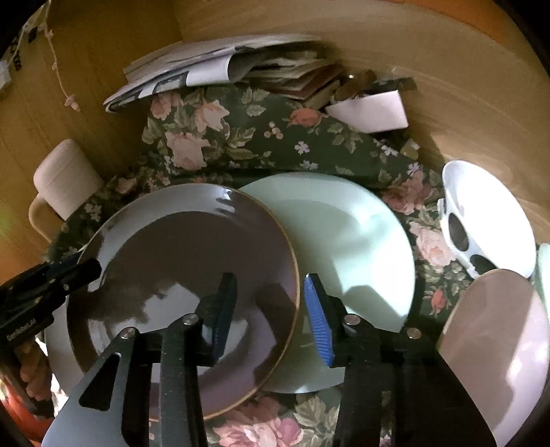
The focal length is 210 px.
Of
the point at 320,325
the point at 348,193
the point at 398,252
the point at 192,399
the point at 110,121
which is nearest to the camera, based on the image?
the point at 192,399

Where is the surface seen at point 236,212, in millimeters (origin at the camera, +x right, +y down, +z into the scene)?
(-27, -13, 172)

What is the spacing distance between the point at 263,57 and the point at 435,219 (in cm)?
22.7

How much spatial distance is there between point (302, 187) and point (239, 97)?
0.100 meters

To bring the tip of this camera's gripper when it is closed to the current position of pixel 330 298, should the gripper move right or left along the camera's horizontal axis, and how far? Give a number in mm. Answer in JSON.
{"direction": "right", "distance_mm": 28}

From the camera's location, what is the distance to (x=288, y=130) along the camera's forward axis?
0.154 meters

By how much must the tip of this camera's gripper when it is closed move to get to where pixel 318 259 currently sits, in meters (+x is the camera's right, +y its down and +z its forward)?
(0.038, -0.012, 0.035)

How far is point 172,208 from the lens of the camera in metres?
0.192

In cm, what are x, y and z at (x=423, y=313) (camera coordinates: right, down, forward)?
(11.7, 6.4, 12.0)

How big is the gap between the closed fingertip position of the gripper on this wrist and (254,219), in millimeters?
55

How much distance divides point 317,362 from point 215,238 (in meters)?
0.120

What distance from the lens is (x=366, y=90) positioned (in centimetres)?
14.1

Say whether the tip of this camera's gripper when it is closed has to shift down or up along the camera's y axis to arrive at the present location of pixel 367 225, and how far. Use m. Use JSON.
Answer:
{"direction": "up", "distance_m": 0.039}

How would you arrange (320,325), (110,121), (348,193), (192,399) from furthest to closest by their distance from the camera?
1. (110,121)
2. (348,193)
3. (320,325)
4. (192,399)

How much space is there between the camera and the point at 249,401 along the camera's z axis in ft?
0.344

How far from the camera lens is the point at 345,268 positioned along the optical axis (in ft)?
0.510

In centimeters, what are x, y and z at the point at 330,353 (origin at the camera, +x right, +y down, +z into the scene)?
(2.2, 4.5, 6.5)

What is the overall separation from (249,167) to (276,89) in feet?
0.263

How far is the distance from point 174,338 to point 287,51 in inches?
8.86

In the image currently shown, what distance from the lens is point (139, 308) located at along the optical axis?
0.141 meters

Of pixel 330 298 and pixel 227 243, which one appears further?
pixel 227 243

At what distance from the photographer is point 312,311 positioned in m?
0.097

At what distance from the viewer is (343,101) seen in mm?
154

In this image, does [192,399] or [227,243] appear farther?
[227,243]

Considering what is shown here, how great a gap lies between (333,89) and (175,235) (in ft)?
0.687

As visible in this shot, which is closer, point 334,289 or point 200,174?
point 334,289

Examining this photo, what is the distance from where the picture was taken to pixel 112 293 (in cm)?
14.7
